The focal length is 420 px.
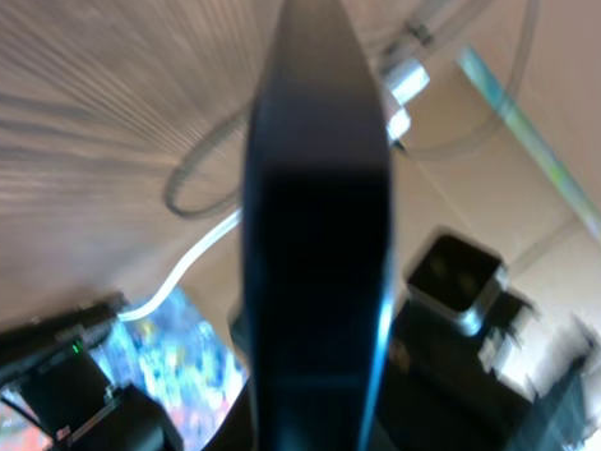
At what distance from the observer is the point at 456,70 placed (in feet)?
3.136

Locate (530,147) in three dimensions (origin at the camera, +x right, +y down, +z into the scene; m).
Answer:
(0.531, -0.180, 0.945)

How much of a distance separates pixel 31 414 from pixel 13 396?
0.073 ft

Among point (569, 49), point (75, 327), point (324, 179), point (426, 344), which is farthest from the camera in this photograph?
point (569, 49)

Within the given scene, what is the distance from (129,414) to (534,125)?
917mm

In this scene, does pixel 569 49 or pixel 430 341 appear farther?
pixel 569 49

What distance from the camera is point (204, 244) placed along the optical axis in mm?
625

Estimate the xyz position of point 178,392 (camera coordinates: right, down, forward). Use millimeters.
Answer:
(-21, 29, 73)

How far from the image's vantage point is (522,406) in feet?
0.568

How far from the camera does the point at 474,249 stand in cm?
23.3

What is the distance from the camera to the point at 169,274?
2.182ft

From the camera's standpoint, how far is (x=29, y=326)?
363 mm

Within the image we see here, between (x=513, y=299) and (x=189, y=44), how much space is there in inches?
8.00

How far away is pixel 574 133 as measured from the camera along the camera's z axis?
0.787m

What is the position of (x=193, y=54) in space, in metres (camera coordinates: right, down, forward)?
(-0.047, -0.075, 0.184)

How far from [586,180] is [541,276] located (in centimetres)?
23.3

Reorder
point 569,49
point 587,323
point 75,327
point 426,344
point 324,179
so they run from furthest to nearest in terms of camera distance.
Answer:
point 587,323
point 569,49
point 75,327
point 426,344
point 324,179

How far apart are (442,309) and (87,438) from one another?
1.001ft

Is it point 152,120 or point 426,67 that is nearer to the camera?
point 152,120

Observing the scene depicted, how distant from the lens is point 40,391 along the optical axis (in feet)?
1.177

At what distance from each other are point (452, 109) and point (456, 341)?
2.822 ft

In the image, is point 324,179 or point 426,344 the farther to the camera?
point 426,344

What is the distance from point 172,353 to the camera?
97.4 centimetres
